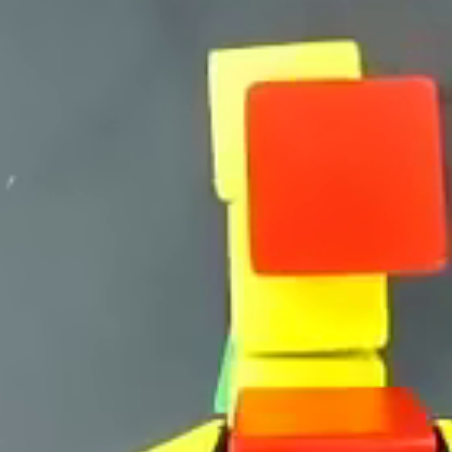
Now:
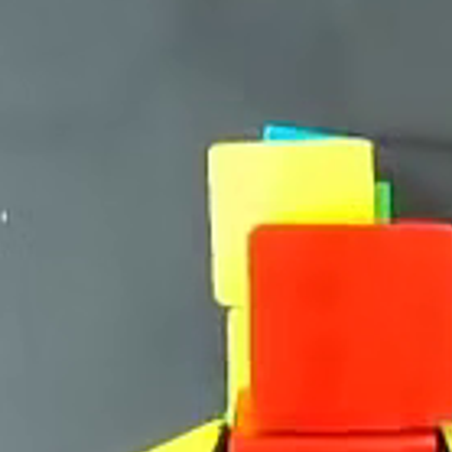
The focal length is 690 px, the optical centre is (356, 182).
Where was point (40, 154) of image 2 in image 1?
[38, 129]
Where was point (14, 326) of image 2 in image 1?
[14, 300]
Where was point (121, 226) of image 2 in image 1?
[118, 194]
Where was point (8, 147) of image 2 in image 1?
[6, 125]
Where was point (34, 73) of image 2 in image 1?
[31, 53]
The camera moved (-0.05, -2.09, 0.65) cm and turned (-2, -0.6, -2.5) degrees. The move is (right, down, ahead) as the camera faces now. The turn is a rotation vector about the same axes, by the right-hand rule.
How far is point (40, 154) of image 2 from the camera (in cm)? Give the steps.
Same point in image 1: (38, 129)
Lens distortion: too large to triangulate
Depth by eye ≈ 21.2 cm
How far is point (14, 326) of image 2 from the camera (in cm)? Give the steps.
Same point in image 1: (14, 300)
Lens distortion: too large to triangulate
Depth by eye ≈ 20.9 cm
